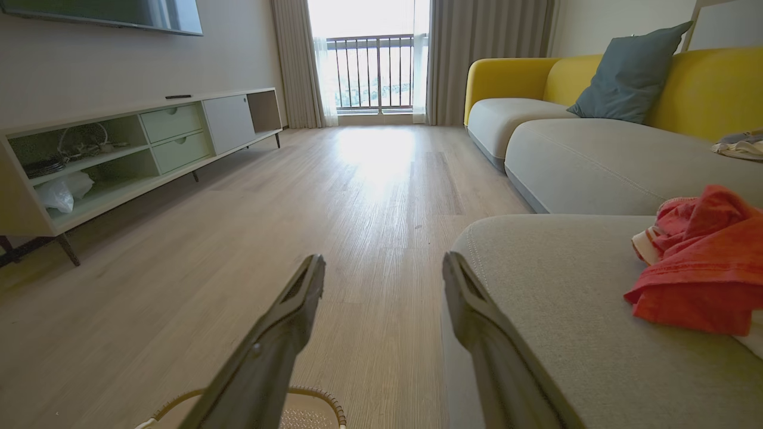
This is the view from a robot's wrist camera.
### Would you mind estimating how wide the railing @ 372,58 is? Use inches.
Somewhere near 36.2 in.

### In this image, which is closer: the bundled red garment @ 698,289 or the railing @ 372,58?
The bundled red garment, by the look of it.

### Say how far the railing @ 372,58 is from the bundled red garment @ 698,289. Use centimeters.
It comes to 382.4 cm.

